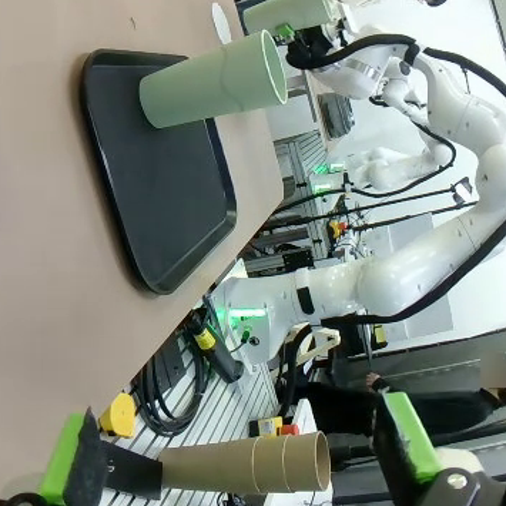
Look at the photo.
How much length does the cup @ <238, 79> have? Round it.
0.16 m.
What's the minimum gripper opening that fits around the cup @ <238, 79>? Round it.
0.07 m.
Work out how far the cup @ <238, 79> is from the camera's viewpoint. Round it.
0.52 m.
So how far away from us is the black tray in this picture? Round it.
0.62 m.
